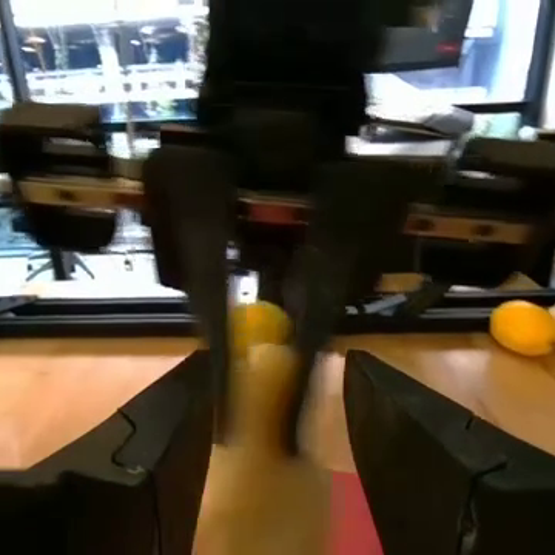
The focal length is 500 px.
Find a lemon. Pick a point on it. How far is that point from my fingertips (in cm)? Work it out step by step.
Where the fingertips would meet: pixel (285, 369), depth ~ 11.0 cm
Lemon: pixel (523, 324), depth ~ 50.3 cm
Forward = object depth - fingertip depth = 50.3 - 11.0 = 39.3 cm
Right of the fingertips ~ 27.8 cm
Down from the fingertips ~ 2.4 cm
Distance = sqrt(forward**2 + right**2 + down**2) = sqrt(39.3**2 + 27.8**2 + 2.4**2) = 48.2 cm
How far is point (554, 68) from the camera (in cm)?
272.1
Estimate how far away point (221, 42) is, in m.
0.15
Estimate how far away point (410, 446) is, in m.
0.07
